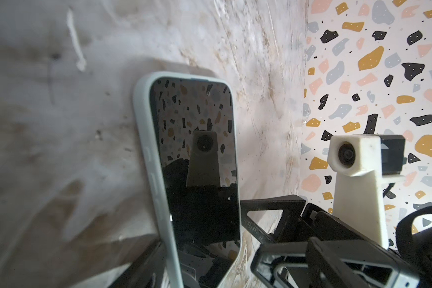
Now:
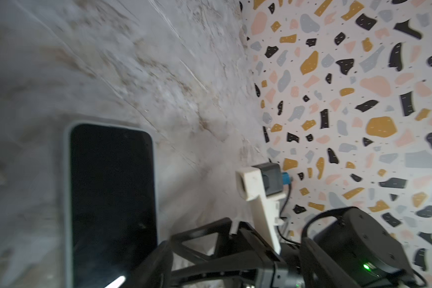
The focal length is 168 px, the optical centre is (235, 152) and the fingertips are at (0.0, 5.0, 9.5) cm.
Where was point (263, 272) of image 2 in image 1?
[397, 276]
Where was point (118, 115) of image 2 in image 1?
[213, 37]
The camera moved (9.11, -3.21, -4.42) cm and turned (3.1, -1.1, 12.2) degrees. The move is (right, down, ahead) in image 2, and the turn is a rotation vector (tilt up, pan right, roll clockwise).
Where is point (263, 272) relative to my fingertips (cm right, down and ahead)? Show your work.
Same point in image 1: (397, 276)
Lens distortion: small
Corrected for the turn = (397, 276) rotated by (-3.1, 1.1, -12.2) degrees = (435, 253)
Shift in x = 435 - 263 = 172 px
Pixels from centre = 435 - 235 = 200 px
Depth = (focal length * move right - pixels from centre * move ahead) / shift = (168 * 9.11 - 200 * (-4.42)) / 172 = (1530.48 - (-884)) / 172 = 2414.48 / 172 = 14.0 cm
Right of the camera ≈ 2.3 cm
Down from the camera ≈ 9.3 cm
Offset = (right, down, depth) - fingertips = (2.3, 9.3, 14.0) - (0.0, 5.0, 9.5) = (2.3, 4.3, 4.5) cm
Would closing now pinch that exact spot? no
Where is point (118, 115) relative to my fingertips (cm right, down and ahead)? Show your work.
Same point in image 1: (213, 37)
Lens distortion: small
Corrected for the turn = (213, 37) rotated by (-3.1, 1.1, -12.2) degrees = (195, 57)
Shift in x = 195 - 118 = 77 px
Pixels from centre = 195 - 235 = -40 px
Depth = (focal length * move right - pixels from centre * move ahead) / shift = (168 * 9.11 - (-40) * (-4.42)) / 77 = (1530.48 - 176.8) / 77 = 1353.68 / 77 = 17.6 cm
Right of the camera ≈ -12.3 cm
Down from the camera ≈ -3.7 cm
Offset = (right, down, depth) - fingertips = (-12.3, -3.7, 17.6) - (0.0, 5.0, 9.5) = (-12.3, -8.7, 8.1) cm
Would closing now pinch that exact spot? no
